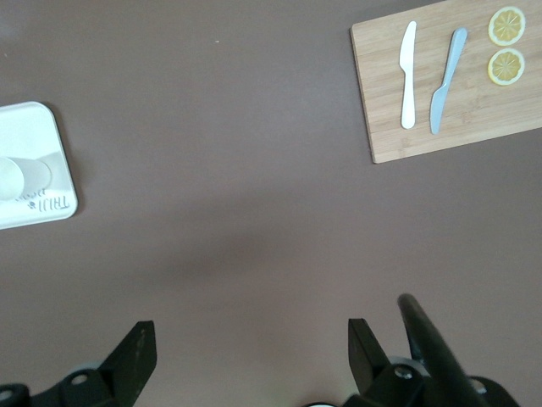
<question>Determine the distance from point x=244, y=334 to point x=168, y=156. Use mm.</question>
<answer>approximately 386 mm</answer>
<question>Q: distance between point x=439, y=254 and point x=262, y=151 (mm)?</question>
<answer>approximately 394 mm</answer>
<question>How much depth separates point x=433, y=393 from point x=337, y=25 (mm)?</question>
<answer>approximately 460 mm</answer>
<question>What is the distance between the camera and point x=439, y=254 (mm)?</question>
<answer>approximately 628 mm</answer>
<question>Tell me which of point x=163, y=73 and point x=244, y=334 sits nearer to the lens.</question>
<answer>point x=163, y=73</answer>
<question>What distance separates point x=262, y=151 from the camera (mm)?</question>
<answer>approximately 602 mm</answer>
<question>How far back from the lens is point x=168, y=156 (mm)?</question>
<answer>approximately 609 mm</answer>
